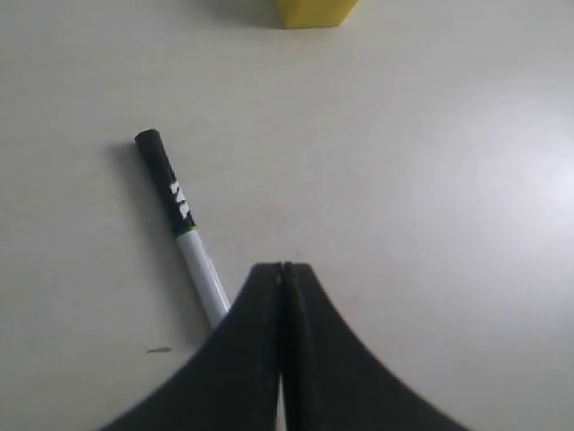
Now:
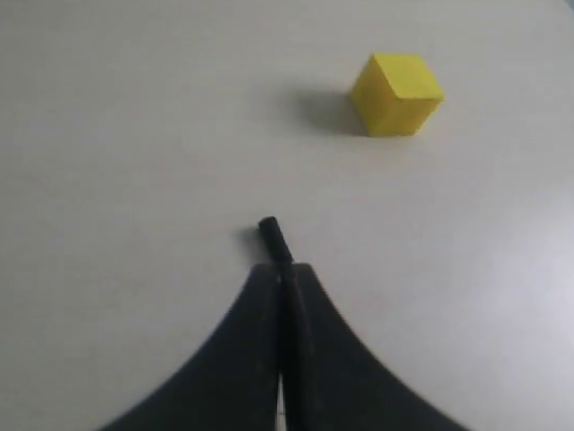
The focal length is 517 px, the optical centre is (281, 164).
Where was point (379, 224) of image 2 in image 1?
[288, 135]
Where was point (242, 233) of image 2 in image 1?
[115, 150]
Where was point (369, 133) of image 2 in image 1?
[285, 25]
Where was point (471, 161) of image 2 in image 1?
[402, 59]
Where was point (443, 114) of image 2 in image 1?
[377, 2]
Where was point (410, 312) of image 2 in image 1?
[313, 233]
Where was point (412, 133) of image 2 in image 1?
[336, 23]
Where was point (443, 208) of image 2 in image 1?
[365, 114]
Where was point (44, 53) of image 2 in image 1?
out of view
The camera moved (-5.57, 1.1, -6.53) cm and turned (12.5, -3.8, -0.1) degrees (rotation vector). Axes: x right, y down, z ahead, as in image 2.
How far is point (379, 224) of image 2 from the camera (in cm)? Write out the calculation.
Same point in image 1: (288, 135)
Lens distortion: small
Without the rotation = (288, 135) rotated by (-12.5, 3.8, 0.1) degrees = (323, 249)
Shift in x = 323 − 379 = -56 px
Pixels from centre = 323 − 281 = 42 px
Depth = (focal length × move right − pixels from centre × move ahead) / shift = (517 × (-5.57) − 42 × (-6.53)) / (-56) = (-2879.69 − (-274.26)) / (-56) = -2605.43 / (-56) = 46.5 cm
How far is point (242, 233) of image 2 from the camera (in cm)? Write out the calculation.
Same point in image 1: (115, 150)
Lens distortion: small
Without the rotation = (115, 150) rotated by (-12.5, 3.8, 0.1) degrees = (150, 263)
Shift in x = 150 − 242 = -92 px
Pixels from centre = 150 − 281 = -131 px
Depth = (focal length × move right − pixels from centre × move ahead) / shift = (517 × (-5.57) − (-131) × (-6.53)) / (-92) = (-2879.69 − 855.43) / (-92) = -3735.12 / (-92) = 40.6 cm
